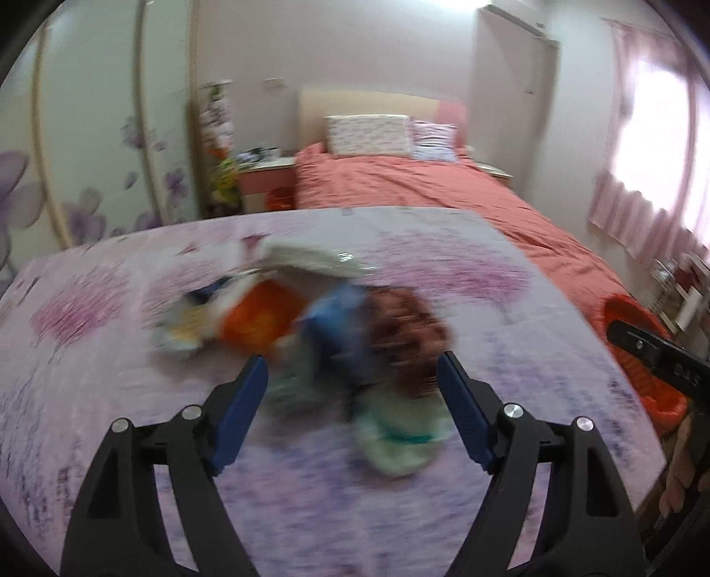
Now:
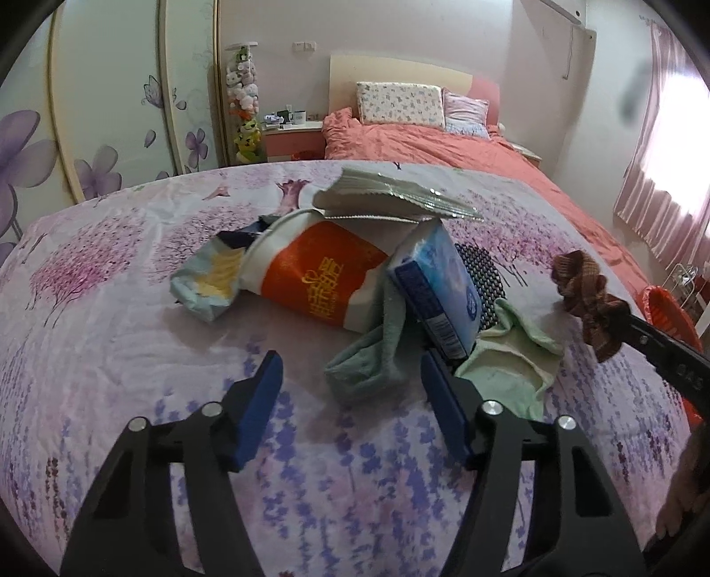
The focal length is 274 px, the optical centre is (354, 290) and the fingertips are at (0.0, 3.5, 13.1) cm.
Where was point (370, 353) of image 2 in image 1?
[297, 381]
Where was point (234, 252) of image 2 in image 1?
[199, 308]
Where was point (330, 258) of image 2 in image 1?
[270, 311]
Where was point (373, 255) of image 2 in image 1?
[306, 304]
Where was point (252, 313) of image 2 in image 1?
[217, 354]
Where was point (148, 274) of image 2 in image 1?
[136, 322]
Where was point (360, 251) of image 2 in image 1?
[296, 302]
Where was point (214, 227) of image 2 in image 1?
[187, 281]
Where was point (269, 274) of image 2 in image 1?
[224, 326]
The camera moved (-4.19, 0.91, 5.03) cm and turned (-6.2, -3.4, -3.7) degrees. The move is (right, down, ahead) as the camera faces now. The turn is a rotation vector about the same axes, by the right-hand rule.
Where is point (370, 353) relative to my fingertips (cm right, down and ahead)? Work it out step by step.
In image 1: (297, 381)
Lens distortion: too large to triangulate
Depth: about 13.1 cm
Right of the camera = (x - centre x) * depth / focal length = (370 - 354) * 13.1 / 274 = 0.8 cm
Down from the camera = (y - centre y) * depth / focal length = (353 - 290) * 13.1 / 274 = 3.0 cm
Offset = (right, down, depth) - fingertips = (0.8, 3.0, 13.1) - (0.0, 3.5, 13.1) = (0.8, -0.5, 0.0) cm
Would the fingertips close on that exact spot? yes
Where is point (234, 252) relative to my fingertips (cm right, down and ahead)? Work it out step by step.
In image 1: (199, 308)
Lens distortion: too large to triangulate
Depth: about 17.6 cm
Right of the camera: about -8.3 cm
Down from the camera: about -2.6 cm
Offset = (right, down, depth) - fingertips = (-8.3, -2.6, 17.6) - (0.0, 3.5, 13.1) = (-8.3, -6.1, 4.5) cm
Would the fingertips close on that exact spot? no
